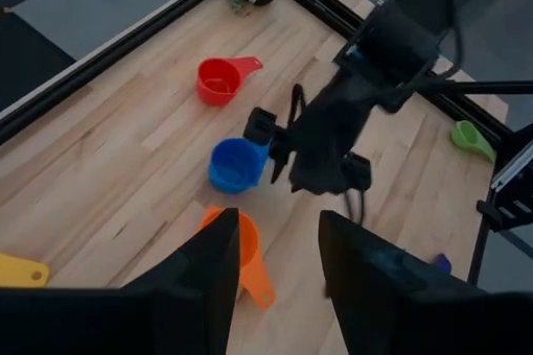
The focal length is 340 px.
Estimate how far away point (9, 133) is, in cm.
46.7
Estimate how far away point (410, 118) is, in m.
0.74
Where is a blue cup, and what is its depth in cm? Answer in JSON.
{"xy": [237, 156], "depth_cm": 51.9}
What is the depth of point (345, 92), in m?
0.32
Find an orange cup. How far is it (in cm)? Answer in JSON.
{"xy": [254, 278], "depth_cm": 44.4}
